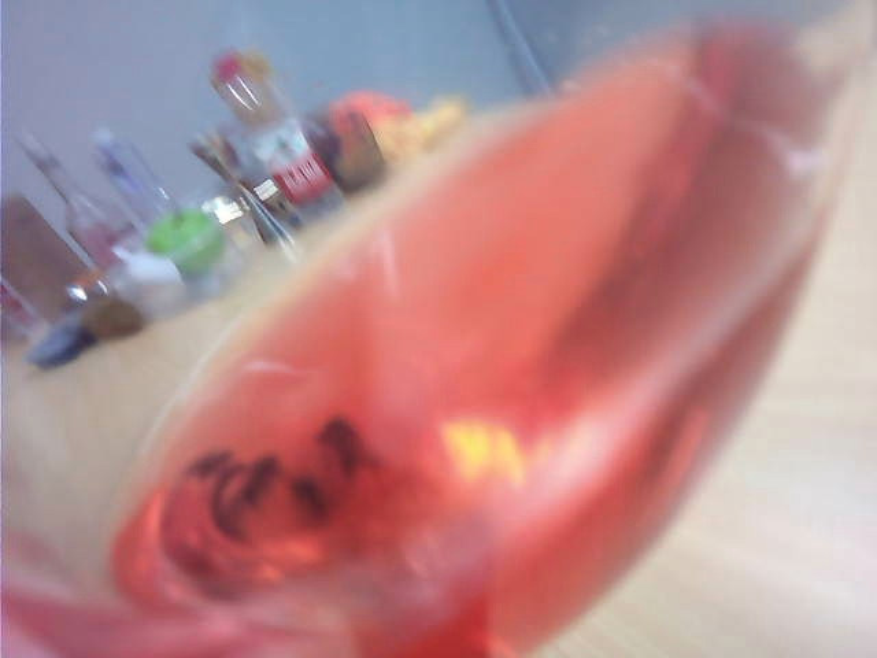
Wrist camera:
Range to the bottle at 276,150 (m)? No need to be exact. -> 0.81 meters
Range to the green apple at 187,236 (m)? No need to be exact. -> 0.76 meters
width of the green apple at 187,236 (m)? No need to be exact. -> 0.09 meters
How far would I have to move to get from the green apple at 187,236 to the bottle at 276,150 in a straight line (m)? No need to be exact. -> 0.16 meters
